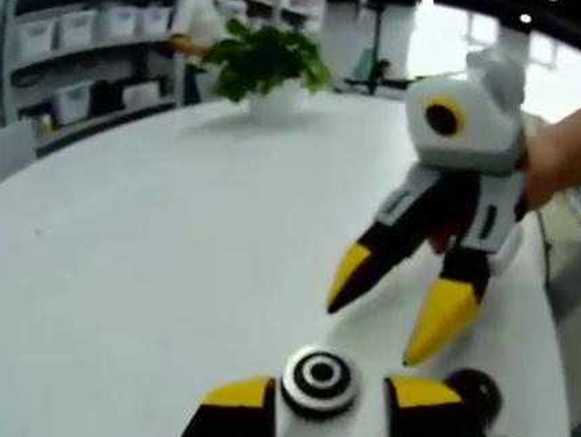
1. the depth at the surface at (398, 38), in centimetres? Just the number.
385.0
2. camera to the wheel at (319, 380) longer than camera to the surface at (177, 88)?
nope
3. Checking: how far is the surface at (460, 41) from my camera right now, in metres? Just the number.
3.406
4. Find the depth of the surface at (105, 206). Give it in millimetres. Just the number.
348
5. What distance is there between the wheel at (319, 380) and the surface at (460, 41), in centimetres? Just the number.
510.9
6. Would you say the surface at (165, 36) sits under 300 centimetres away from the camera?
yep
